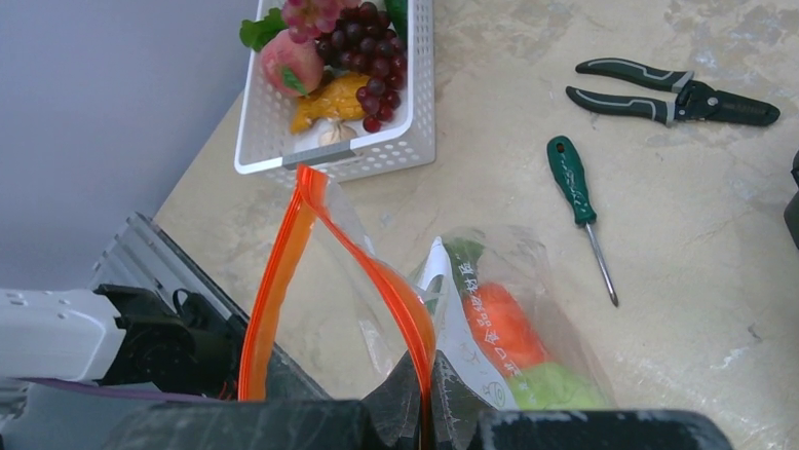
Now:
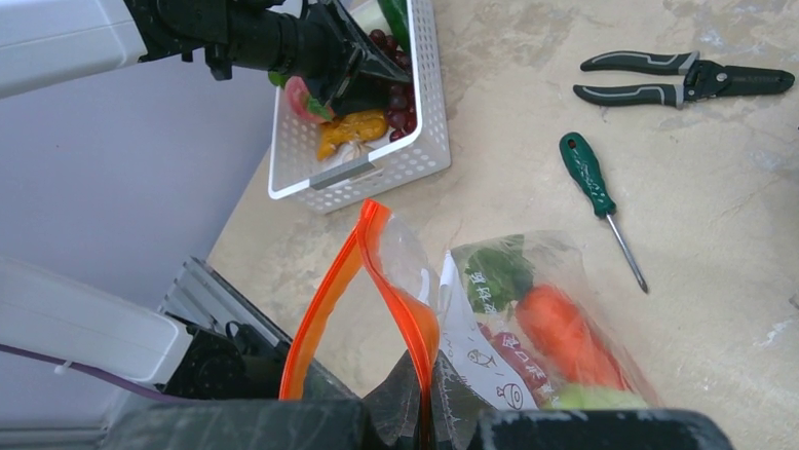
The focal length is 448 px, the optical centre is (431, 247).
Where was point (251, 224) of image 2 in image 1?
[207, 185]
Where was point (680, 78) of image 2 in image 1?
[672, 96]
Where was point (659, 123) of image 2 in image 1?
[647, 138]
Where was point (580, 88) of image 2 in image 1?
[573, 91]
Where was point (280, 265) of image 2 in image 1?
[238, 234]
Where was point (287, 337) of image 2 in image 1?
[240, 311]
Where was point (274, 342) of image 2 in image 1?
[226, 315]
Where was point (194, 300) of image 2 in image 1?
[137, 261]
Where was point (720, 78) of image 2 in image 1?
[711, 102]
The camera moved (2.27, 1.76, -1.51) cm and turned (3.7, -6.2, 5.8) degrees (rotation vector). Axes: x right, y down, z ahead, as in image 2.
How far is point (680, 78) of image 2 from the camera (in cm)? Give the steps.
Match in image 1: (672, 96)
Lens distortion: small
Without the rotation = (672, 96) rotated by (-3.7, 6.2, -5.8) degrees = (716, 92)
Parallax in x = 716 - 680 = 36 px
Pixels from centre = 716 - 431 = 285 px
Depth = (focal length * move right - pixels from centre * move ahead) / parallax = (448 * 2.27 - 285 * (-1.51)) / 36 = (1016.96 - (-430.35)) / 36 = 1447.31 / 36 = 40.2 cm
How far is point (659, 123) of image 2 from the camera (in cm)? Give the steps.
Match in image 1: (647, 138)
Lens distortion: small
Without the rotation = (647, 138) rotated by (-3.7, 6.2, -5.8) degrees = (695, 138)
Parallax in x = 695 - 659 = 36 px
Pixels from centre = 695 - 431 = 264 px
Depth = (focal length * move right - pixels from centre * move ahead) / parallax = (448 * 2.27 - 264 * (-1.51)) / 36 = (1016.96 - (-398.64)) / 36 = 1415.6 / 36 = 39.3 cm
